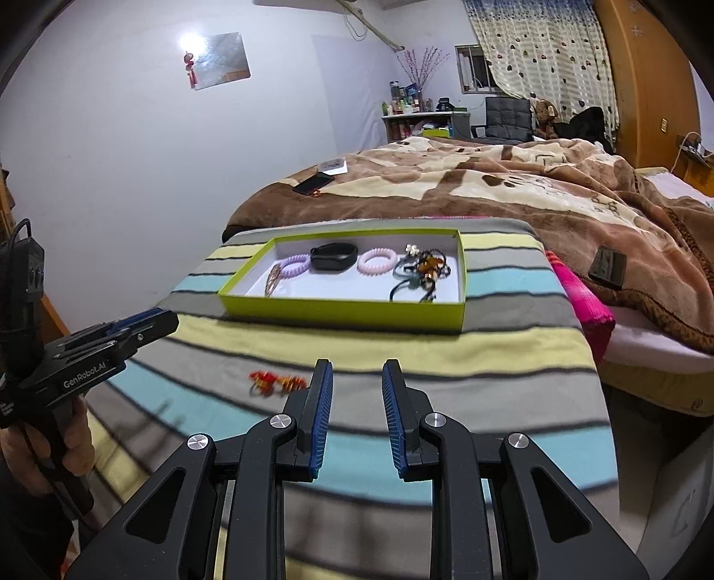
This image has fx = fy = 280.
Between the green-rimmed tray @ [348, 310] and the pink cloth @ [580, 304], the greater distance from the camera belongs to the pink cloth.
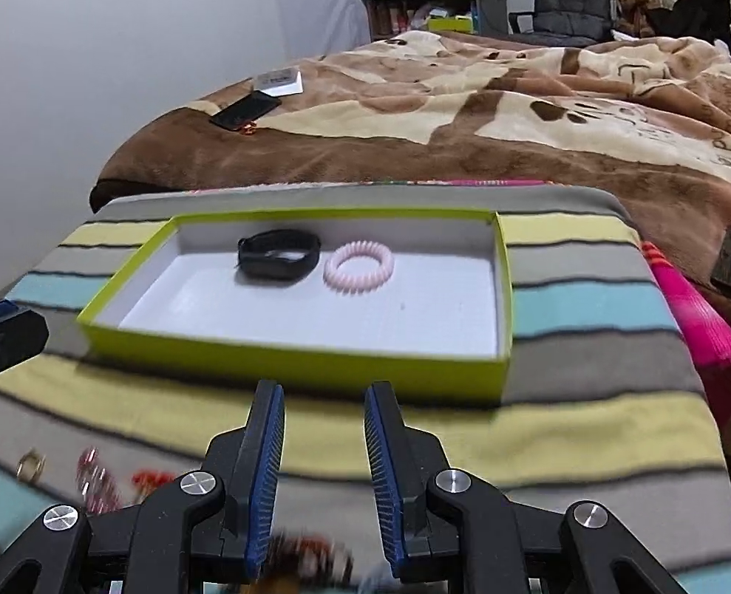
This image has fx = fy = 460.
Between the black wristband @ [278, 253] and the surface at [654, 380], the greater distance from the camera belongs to the black wristband @ [278, 253].
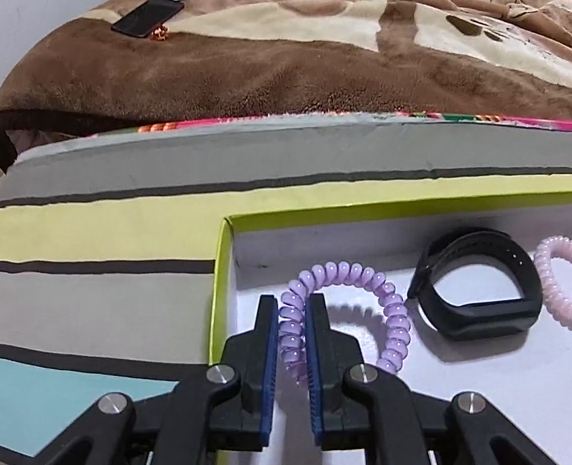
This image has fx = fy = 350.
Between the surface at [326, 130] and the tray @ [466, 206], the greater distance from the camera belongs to the surface at [326, 130].
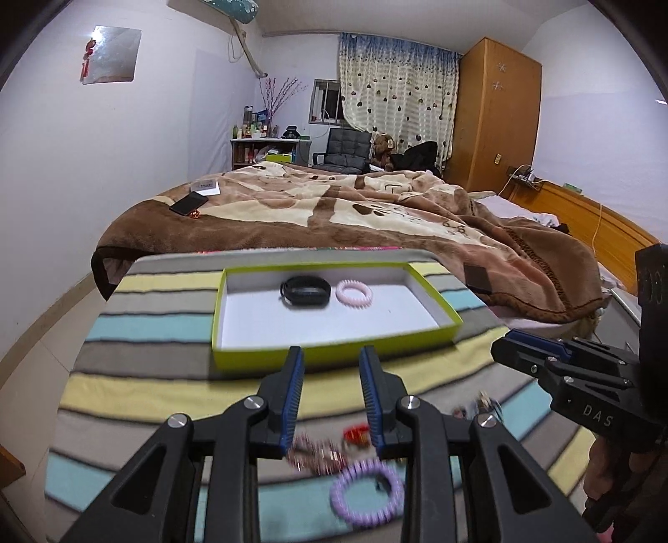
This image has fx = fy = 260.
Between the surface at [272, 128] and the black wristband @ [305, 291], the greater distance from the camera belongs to the surface at [272, 128].
